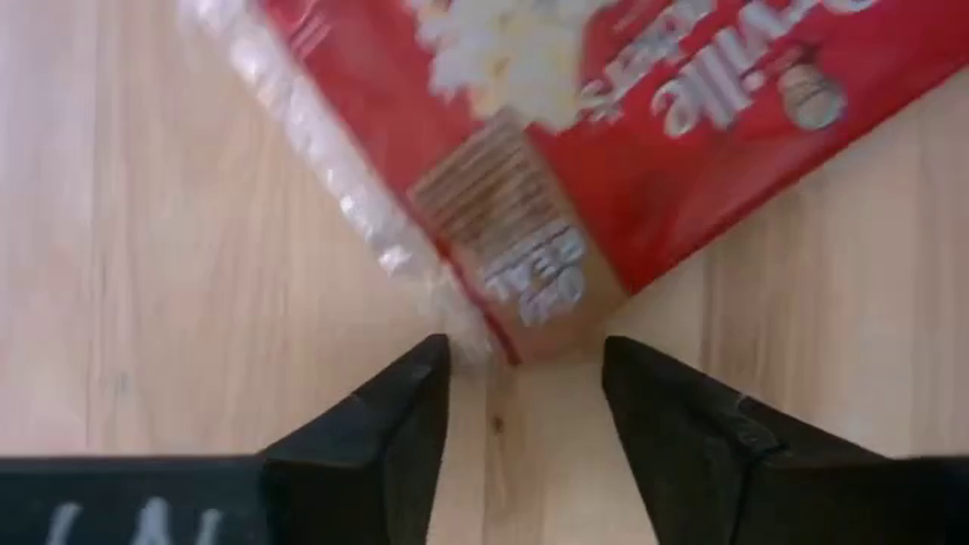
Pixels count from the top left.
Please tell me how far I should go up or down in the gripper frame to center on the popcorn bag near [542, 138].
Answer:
Up: 4.8 cm.
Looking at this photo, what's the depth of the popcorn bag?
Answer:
9.2 cm.
